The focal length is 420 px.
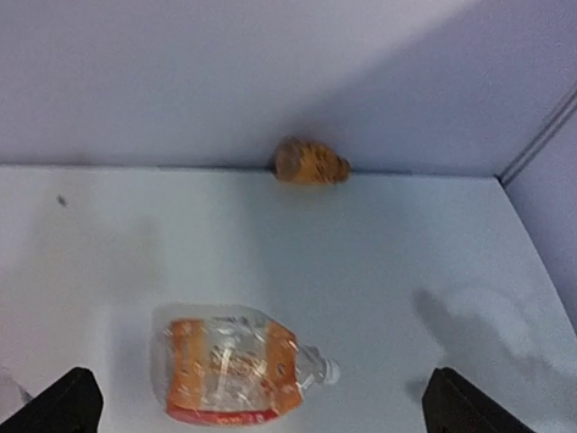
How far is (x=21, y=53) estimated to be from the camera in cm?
37.2

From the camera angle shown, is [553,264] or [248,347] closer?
[248,347]

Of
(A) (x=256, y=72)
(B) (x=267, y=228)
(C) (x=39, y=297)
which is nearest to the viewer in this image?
(C) (x=39, y=297)

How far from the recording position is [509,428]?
0.068 meters

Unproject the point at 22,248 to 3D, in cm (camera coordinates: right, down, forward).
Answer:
(-32.5, 4.5, 43.7)

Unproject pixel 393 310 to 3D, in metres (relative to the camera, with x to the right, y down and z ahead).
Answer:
(0.152, 0.137, 0.581)

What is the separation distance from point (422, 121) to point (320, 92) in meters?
0.217

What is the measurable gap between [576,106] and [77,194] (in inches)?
37.43

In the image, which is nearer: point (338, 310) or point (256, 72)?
point (256, 72)

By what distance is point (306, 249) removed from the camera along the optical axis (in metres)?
0.590

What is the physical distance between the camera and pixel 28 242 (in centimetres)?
44.5

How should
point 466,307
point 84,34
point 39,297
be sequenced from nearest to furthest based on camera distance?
1. point 84,34
2. point 39,297
3. point 466,307

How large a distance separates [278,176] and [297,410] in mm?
346

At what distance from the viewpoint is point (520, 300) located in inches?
27.09

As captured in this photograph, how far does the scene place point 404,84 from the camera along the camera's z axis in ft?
1.914

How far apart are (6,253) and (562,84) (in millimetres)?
986

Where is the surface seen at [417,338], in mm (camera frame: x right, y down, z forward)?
(188, 178, 567)

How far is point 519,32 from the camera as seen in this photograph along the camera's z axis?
21.25 inches

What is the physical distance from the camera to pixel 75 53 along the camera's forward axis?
398 millimetres

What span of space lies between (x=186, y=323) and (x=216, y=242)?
15.7cm

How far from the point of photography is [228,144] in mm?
596

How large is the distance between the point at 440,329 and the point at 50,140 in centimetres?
62.5

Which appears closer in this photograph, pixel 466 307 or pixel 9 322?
pixel 9 322
